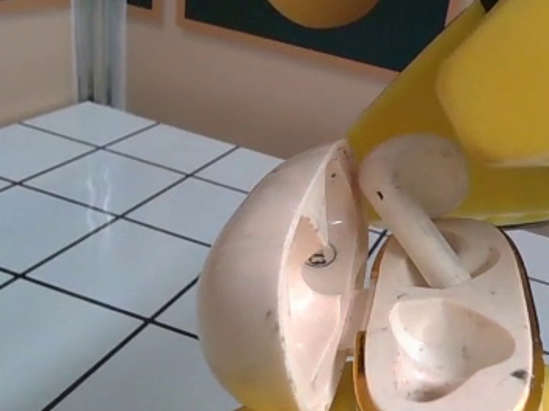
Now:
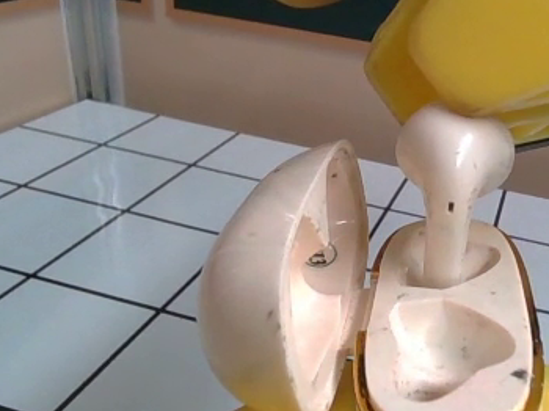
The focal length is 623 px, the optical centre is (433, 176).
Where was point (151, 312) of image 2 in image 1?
[139, 322]
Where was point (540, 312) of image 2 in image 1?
hidden
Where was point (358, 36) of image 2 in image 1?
[365, 60]
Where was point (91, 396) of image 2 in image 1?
[73, 404]
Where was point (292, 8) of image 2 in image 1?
[302, 27]
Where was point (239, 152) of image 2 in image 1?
[236, 166]
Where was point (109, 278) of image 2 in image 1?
[98, 284]
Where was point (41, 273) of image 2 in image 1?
[30, 274]
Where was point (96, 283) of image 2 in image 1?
[85, 288]
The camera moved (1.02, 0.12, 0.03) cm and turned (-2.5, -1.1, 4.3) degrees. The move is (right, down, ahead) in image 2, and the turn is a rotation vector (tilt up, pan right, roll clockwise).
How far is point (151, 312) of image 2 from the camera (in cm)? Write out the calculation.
Match in image 1: (139, 322)
Lens distortion: small
With the camera's turn undone = (139, 322) rotated by (2.5, 1.1, -4.3) degrees = (167, 313)
Disparity in x = 167 - 151 = 16 px
Pixels from centre = 167 - 433 = -266 px
Depth = (focal length * move right - pixels from centre * move ahead) / disparity = (623 * 1.02 - (-266) * 0.03) / 16 = (635.46 - (-7.98)) / 16 = 643.44 / 16 = 40.2 cm
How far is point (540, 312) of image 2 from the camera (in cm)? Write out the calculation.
Match in image 1: hidden, so can't triangulate
Estimated depth ~ 46.3 cm
